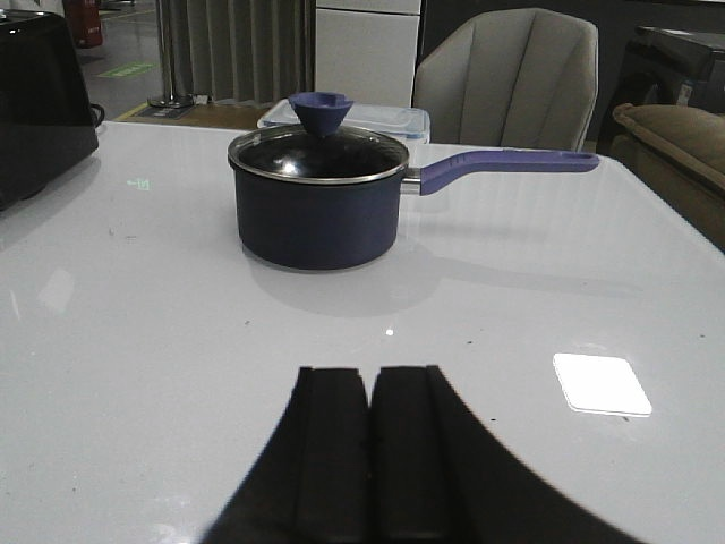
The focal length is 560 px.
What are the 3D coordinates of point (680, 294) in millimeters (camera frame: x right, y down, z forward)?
(294, 32, 515)

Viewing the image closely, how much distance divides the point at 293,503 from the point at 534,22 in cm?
163.0

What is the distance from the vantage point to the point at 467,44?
1524mm

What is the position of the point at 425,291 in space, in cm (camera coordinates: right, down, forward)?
(5.9, 2.9, 49.1)

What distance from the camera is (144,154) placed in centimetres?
77.0

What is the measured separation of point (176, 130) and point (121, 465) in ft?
2.16

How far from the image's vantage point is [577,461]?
33.0cm

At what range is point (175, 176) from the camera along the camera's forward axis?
27.70 inches

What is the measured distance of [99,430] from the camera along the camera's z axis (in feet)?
1.09

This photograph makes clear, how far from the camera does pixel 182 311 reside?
44.4 cm

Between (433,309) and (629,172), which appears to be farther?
(629,172)

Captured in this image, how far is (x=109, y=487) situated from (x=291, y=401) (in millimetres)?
250

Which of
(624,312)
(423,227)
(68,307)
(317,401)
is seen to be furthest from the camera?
(423,227)

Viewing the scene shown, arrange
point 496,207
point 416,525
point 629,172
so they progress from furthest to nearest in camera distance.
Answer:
1. point 629,172
2. point 496,207
3. point 416,525

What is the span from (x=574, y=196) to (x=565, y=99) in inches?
30.48

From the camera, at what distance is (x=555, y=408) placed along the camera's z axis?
1.212ft

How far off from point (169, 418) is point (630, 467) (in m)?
0.28

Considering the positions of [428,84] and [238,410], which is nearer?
[238,410]

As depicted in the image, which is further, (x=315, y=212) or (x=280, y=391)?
(x=315, y=212)

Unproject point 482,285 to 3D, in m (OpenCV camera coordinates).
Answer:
(0.112, 0.024, 0.507)

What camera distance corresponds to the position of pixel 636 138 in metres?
1.64

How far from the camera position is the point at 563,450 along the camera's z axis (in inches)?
13.30

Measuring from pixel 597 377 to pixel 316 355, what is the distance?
0.20m
